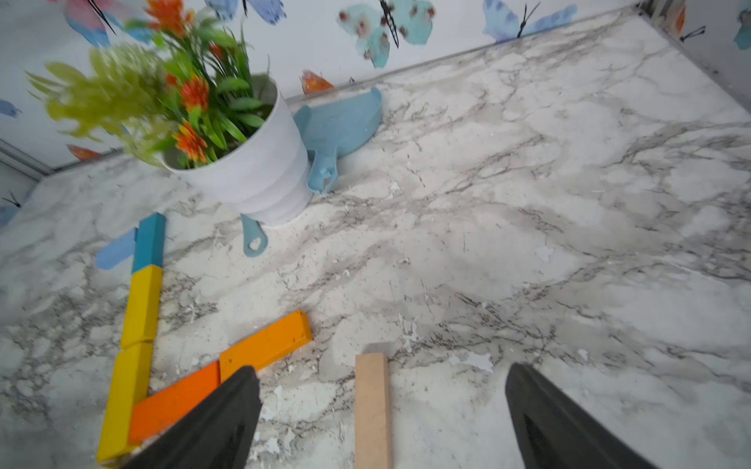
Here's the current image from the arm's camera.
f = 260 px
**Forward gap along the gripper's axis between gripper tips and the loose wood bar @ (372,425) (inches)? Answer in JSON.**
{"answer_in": 2.1}

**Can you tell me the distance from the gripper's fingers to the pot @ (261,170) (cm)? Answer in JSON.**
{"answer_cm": 21.5}

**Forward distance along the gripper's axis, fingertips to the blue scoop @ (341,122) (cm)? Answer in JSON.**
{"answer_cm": 35.5}

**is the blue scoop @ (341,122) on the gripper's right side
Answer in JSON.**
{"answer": false}

